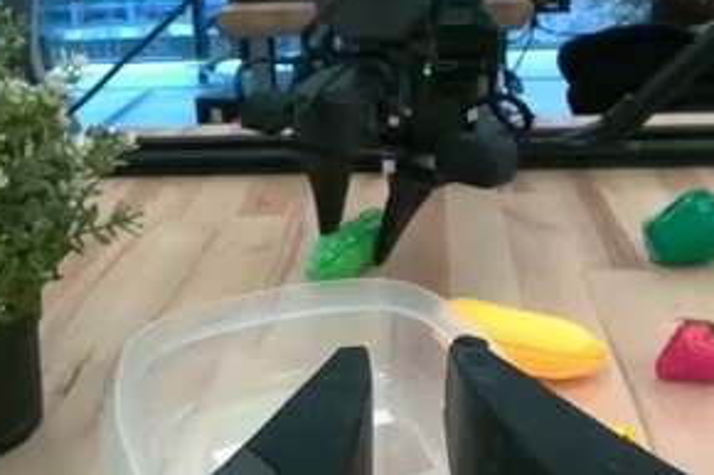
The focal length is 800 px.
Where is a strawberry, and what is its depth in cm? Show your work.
Position in the image: (700, 358)
Opposite edges: (705, 381), (711, 322)
Apparent size = √((711 − 705)² + (381 − 322)²) = 59 px
Physical size ≈ 3.1 cm
Depth = focal length × physical size / apparent size = 800 × 3.1 / 59 = 42.0 cm
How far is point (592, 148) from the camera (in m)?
0.737
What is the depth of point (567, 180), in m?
0.712
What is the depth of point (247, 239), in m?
0.631
